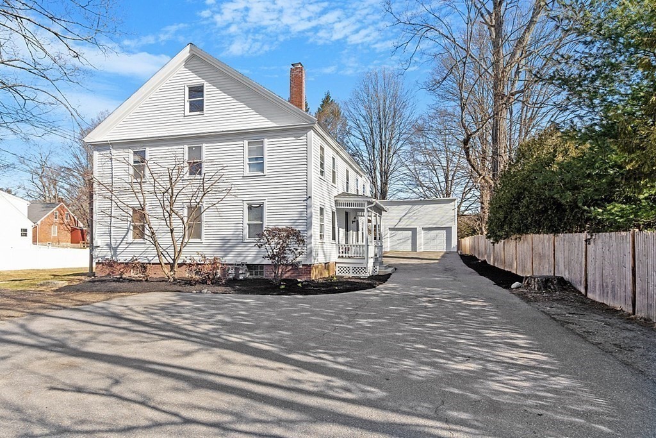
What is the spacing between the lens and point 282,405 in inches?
165

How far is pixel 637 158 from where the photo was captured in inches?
266

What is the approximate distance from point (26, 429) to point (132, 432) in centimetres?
92

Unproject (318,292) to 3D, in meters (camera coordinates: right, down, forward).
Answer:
(-0.29, 2.13, 12.92)

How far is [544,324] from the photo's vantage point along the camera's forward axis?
8023 millimetres

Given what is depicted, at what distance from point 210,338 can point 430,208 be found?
1284 inches

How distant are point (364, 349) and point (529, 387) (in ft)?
7.36

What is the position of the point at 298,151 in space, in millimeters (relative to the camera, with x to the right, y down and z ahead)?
(-1106, -2520, 16594)

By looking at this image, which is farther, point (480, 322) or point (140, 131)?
point (140, 131)

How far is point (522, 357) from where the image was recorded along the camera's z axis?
584 cm

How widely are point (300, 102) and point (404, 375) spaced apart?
15.5m

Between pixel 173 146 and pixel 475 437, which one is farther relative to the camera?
pixel 173 146

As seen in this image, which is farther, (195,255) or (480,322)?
(195,255)

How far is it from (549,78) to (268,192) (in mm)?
10092

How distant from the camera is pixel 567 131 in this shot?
10250 mm

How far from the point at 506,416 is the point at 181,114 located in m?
17.0

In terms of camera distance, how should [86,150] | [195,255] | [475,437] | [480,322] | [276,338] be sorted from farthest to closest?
1. [86,150]
2. [195,255]
3. [480,322]
4. [276,338]
5. [475,437]

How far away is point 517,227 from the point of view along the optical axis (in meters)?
17.2

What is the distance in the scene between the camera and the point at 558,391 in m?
4.53

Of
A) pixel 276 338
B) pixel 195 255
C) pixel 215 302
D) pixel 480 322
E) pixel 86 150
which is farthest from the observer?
pixel 86 150

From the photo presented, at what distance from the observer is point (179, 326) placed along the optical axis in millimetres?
7820

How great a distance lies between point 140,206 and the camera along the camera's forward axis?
17.0 meters

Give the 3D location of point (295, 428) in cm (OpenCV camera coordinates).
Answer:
(-27, 172, 367)
